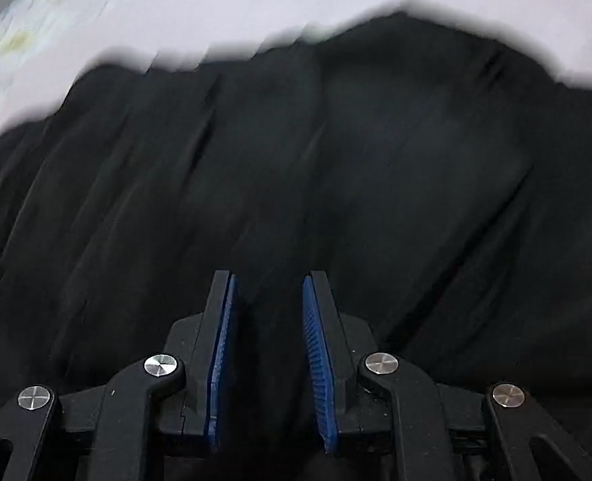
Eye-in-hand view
Which has the larger distance to the camera, pixel [380, 407] or pixel [11, 48]? Tell me briefly.
Answer:
Pixel [11, 48] lies farther out.
From the camera's viewpoint, is pixel [377, 424] closer in than pixel [565, 354]? True or false?
Answer:
True.
Not the pixel distance, the real one: how far is pixel [468, 418] from pixel [464, 8]? Tell me briefly.
Answer:
My estimate is 36.5 cm.
Pixel [464, 8] further away than pixel [251, 288]? True or false?
Answer:
True.
What is the direct line distance between pixel [11, 48] and pixel [377, 424]? Tell me briefly.
Answer:
70.8 cm or so.
Let me know the depth of pixel [468, 418]. Tell me briefly.
Answer:
Roughly 7.1 cm from the viewpoint.
Tell me the distance between pixel [565, 354] and pixel [380, 407]. Tell me briefly.
Answer:
It comes to 7.2 cm.
